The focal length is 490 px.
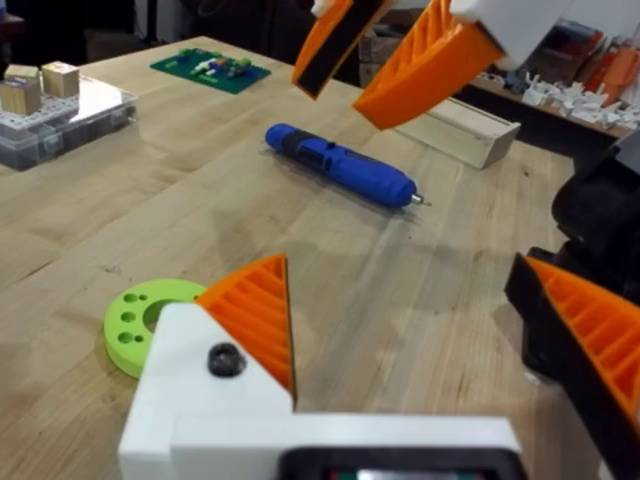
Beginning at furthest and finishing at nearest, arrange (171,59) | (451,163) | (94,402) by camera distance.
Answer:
(171,59) > (451,163) > (94,402)

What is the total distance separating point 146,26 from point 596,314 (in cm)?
264.1

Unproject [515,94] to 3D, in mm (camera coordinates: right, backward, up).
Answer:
(690, -1779, 518)

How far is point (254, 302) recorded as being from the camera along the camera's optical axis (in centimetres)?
13.5

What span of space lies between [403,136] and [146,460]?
73.8 centimetres

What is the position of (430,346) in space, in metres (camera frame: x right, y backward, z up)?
(0.089, -0.401, -0.086)

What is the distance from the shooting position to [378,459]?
8.2 cm

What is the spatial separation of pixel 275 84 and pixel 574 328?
78.6cm

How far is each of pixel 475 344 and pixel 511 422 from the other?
7.3cm

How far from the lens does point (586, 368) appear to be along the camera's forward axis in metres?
0.12

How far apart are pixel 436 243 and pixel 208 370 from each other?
458 mm

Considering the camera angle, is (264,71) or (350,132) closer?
(350,132)

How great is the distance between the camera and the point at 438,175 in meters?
0.69

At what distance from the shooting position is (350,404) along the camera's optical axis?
33.4 cm

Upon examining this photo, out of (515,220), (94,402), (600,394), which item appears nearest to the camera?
(600,394)

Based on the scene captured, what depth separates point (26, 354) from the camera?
30.4 centimetres

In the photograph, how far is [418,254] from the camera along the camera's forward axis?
1.675 ft

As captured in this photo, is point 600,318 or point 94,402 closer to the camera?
point 600,318

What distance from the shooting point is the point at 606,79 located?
1.90 meters

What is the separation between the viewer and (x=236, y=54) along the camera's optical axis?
951mm

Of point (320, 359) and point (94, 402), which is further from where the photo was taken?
point (320, 359)

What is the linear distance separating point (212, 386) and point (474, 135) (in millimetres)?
692

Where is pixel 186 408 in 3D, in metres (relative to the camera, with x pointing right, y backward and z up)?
(-0.027, -0.096, -0.034)
